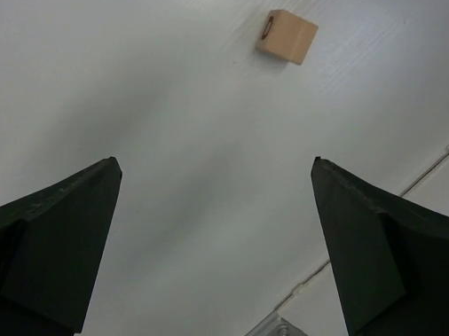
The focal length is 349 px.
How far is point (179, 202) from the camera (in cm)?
29.4
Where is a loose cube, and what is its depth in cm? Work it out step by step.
Location: (286, 37)
Edges: (277, 57), (296, 15)
Size in the image = √((296 - 277)² + (57 - 15)²) = 46 px
True size ≈ 3.0 cm
Depth = focal length · true size / size in the image = 349 · 3.0 / 46 = 22.8 cm
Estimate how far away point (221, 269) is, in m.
0.319
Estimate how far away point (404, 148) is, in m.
0.306
